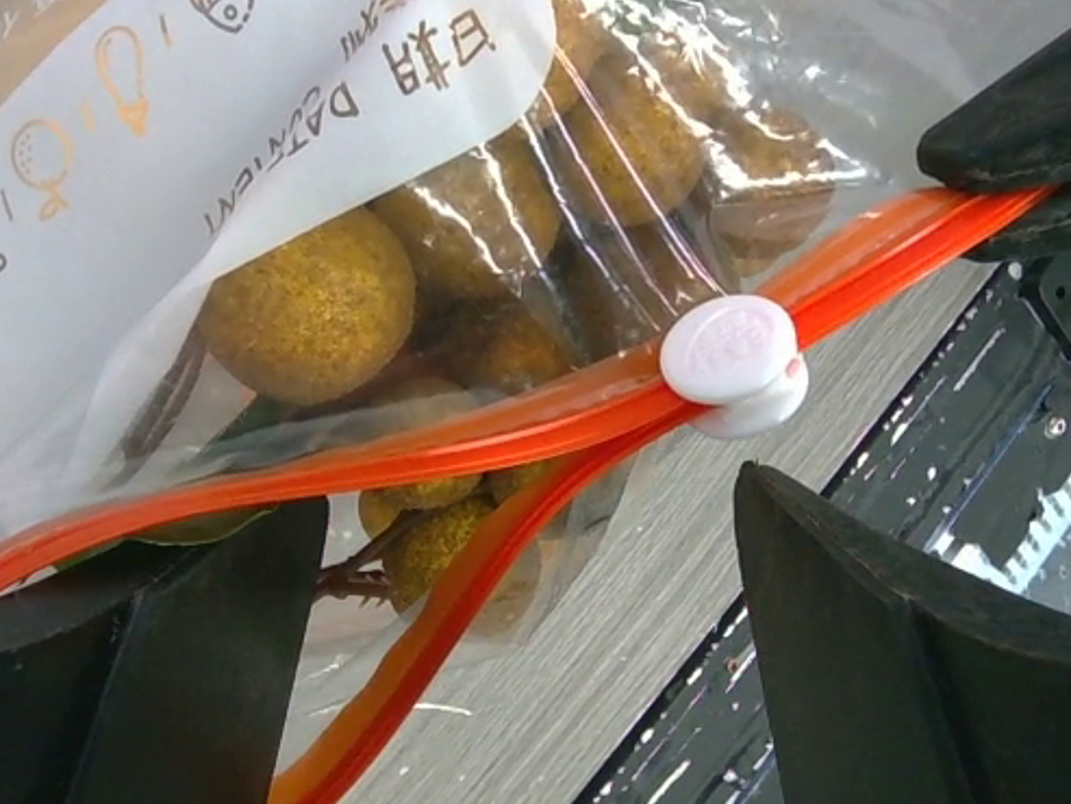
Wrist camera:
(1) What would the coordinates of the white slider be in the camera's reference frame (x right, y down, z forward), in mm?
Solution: (21, -2, 97)
